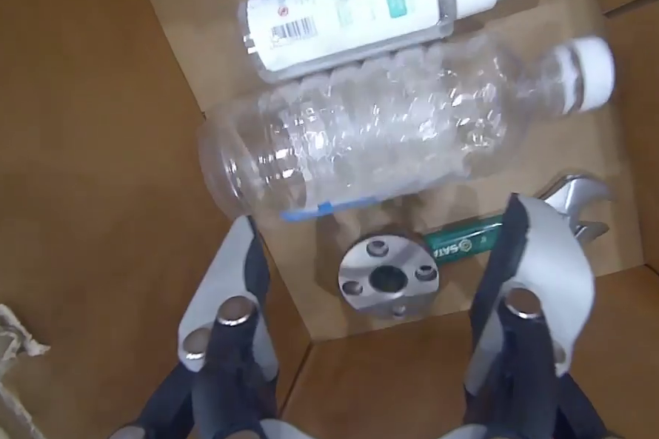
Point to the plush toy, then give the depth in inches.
I can't tell, because I don't see any plush toy.
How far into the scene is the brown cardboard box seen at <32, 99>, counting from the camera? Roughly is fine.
5 inches
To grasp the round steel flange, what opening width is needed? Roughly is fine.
2 inches
